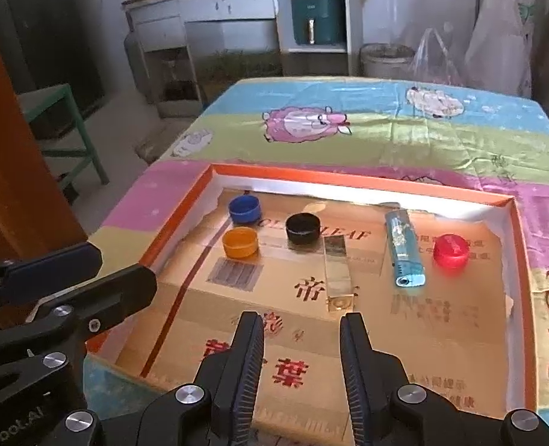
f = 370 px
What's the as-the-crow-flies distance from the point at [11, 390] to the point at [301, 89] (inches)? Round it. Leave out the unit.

23

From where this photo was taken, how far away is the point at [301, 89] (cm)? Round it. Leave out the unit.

58

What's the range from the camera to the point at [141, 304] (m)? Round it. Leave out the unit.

0.15

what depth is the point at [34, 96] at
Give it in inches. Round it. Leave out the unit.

54

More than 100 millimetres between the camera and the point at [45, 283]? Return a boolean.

true

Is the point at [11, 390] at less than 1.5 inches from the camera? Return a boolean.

false

